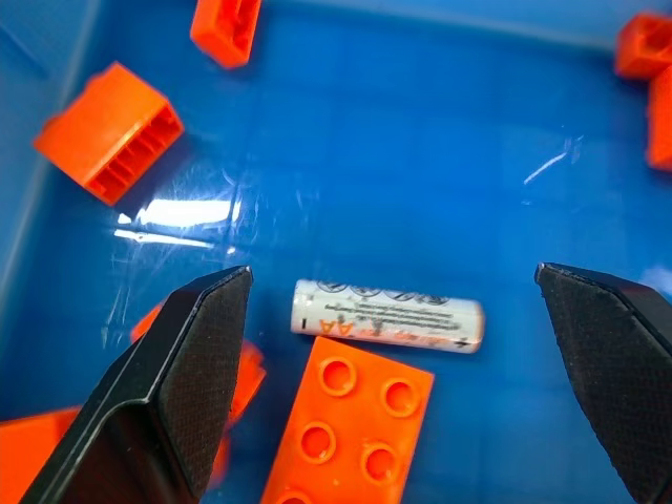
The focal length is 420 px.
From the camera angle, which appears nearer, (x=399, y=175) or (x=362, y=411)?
(x=362, y=411)

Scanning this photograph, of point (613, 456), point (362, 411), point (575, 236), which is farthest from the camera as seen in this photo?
point (575, 236)

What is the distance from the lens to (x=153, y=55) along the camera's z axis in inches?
5.18

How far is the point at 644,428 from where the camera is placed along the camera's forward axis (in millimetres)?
67

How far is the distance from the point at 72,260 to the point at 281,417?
0.073 m

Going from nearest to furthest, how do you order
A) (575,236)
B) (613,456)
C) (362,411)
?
(613,456), (362,411), (575,236)

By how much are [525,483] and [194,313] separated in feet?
0.319

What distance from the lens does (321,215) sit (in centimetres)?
12.5

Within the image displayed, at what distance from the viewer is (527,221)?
0.424 feet

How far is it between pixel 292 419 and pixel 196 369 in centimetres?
3.6

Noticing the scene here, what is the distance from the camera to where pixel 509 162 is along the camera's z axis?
13.4cm

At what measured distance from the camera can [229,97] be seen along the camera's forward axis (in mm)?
131

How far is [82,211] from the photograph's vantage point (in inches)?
4.68

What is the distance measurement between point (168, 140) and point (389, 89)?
0.072 m

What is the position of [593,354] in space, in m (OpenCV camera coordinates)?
(0.052, 0.020, 0.081)

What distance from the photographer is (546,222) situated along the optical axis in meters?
0.130

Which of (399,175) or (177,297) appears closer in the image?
(177,297)

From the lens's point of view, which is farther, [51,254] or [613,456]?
[51,254]

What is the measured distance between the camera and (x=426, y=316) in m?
0.110

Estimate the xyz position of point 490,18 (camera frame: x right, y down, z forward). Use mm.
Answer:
(55, -80, 140)

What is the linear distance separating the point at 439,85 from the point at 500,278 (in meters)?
0.067

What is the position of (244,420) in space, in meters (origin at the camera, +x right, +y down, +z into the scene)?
(-0.023, 0.044, 0.108)

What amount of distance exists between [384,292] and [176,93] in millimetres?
89
